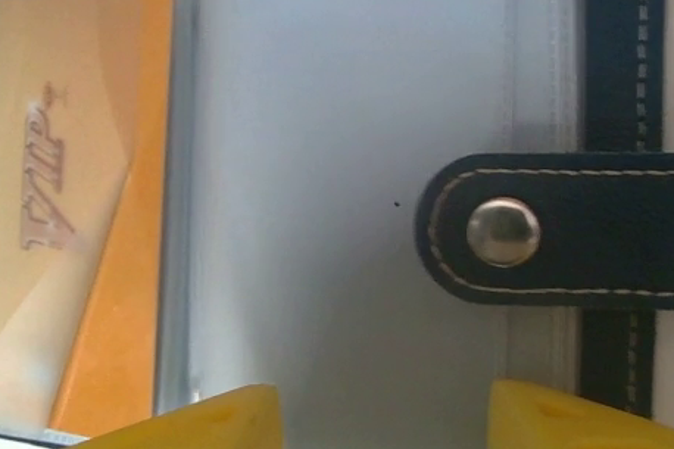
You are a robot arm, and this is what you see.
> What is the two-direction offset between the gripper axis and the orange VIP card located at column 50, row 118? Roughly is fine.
left: 7 cm, then up: 4 cm
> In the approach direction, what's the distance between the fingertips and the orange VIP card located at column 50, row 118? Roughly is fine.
4 cm
